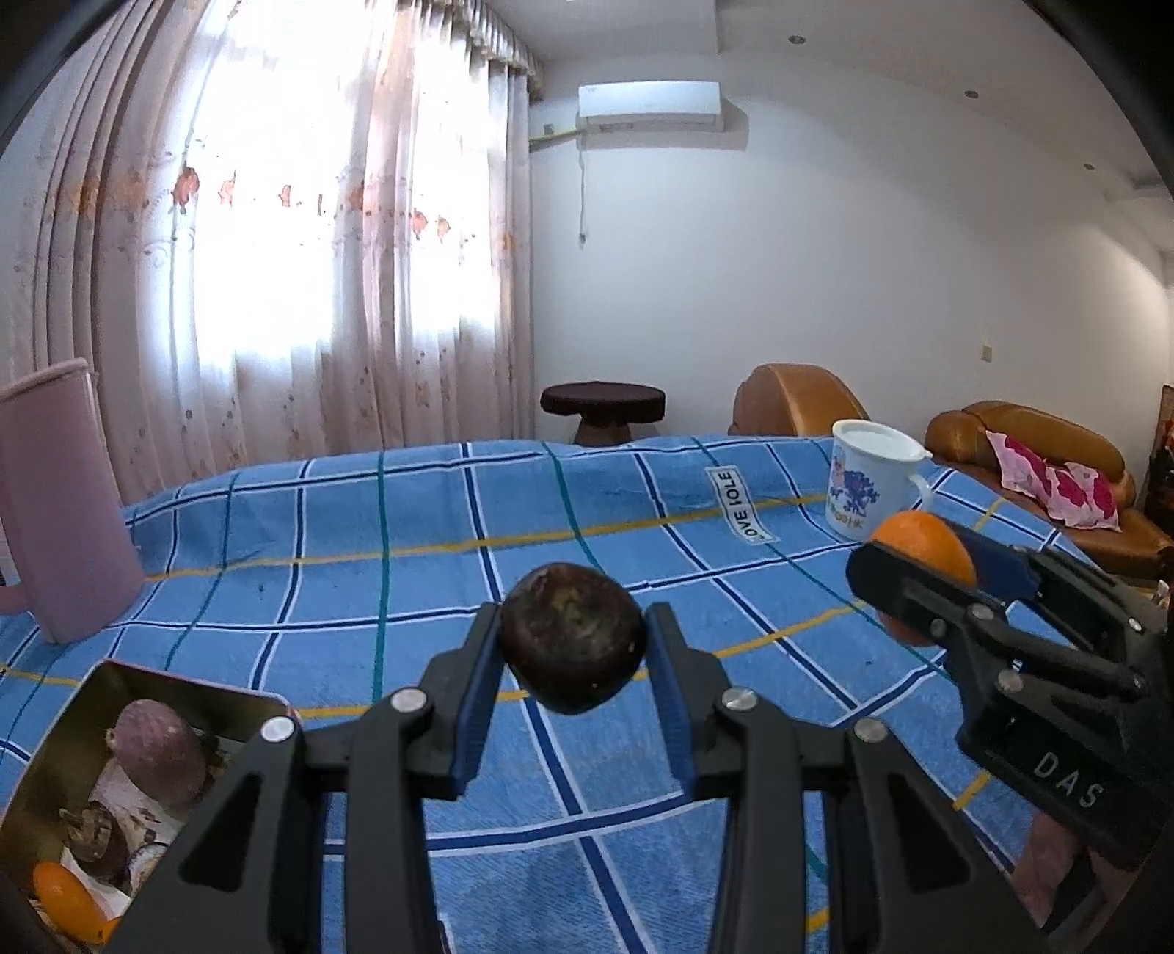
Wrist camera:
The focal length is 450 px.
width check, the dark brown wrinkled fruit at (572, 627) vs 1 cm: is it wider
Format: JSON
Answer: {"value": true}
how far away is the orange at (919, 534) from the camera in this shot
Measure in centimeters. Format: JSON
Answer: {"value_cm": 10.7}
